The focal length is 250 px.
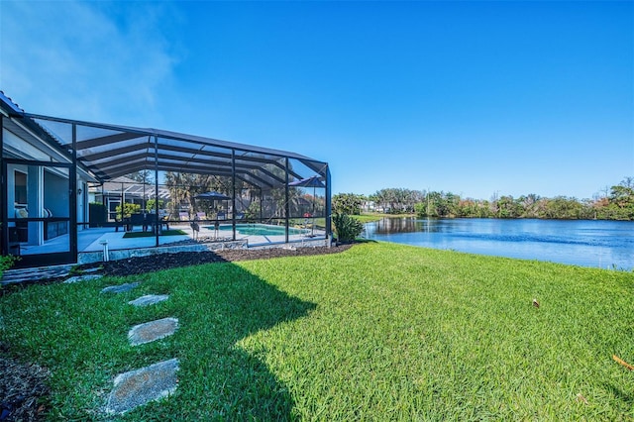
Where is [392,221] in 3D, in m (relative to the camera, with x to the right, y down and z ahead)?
(11.51, 1.58, 38.34)

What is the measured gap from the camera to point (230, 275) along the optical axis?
4543 mm

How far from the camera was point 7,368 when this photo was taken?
1944mm

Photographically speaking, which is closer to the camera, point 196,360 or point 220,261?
point 196,360

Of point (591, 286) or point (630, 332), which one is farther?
point (591, 286)

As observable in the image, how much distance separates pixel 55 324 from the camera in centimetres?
264

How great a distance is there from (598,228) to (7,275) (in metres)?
38.4

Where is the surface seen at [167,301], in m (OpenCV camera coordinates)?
(-1.96, 1.19, 3.33)

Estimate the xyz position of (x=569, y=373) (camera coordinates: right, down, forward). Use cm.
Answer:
(192, 124, 192)

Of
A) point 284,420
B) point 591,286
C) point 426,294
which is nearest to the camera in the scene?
point 284,420

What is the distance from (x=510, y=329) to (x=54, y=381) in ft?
13.0

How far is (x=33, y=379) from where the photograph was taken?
1.82 metres

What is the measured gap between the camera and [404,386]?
1.74 meters

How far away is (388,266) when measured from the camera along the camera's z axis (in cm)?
561

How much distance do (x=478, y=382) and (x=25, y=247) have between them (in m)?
9.35

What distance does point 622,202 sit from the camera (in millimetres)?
31797

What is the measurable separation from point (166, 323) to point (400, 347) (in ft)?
7.98

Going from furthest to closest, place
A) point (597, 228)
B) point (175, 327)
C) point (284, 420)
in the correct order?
point (597, 228)
point (175, 327)
point (284, 420)

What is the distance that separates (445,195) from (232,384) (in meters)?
64.9

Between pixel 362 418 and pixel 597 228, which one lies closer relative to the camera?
pixel 362 418

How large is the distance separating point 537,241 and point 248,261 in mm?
19723

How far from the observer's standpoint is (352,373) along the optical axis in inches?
73.5

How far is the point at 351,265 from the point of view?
563cm
